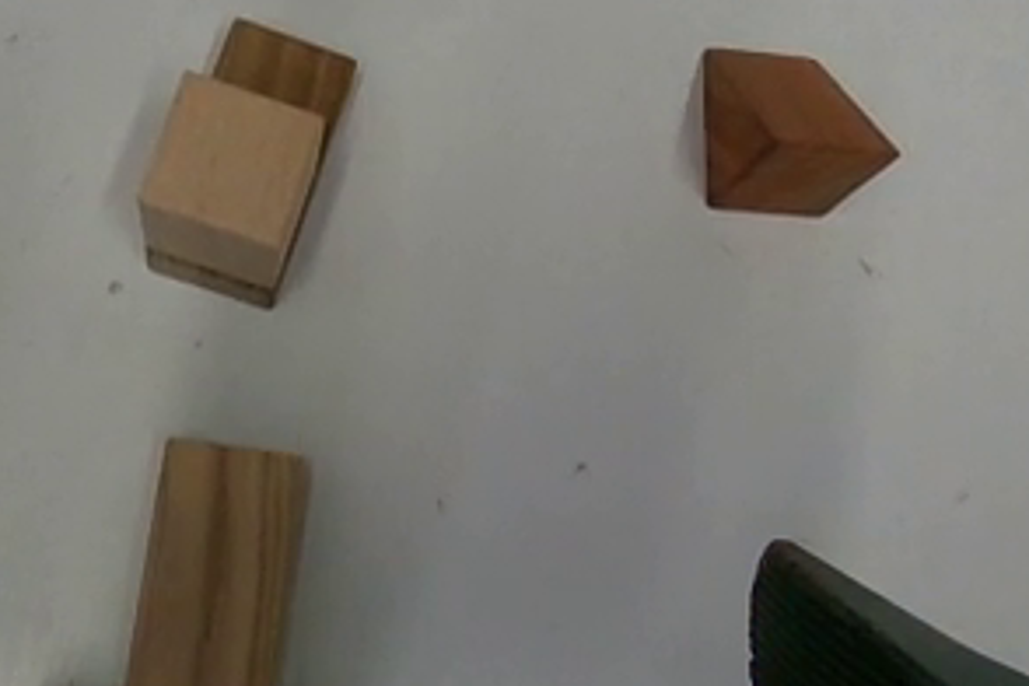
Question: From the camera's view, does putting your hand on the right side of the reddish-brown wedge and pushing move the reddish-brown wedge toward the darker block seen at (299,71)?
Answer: Yes

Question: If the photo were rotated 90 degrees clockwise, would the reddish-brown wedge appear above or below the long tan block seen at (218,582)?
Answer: Below

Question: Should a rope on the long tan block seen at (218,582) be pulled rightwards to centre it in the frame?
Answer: Yes

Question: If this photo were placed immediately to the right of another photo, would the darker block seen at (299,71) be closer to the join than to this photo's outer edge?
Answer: Yes

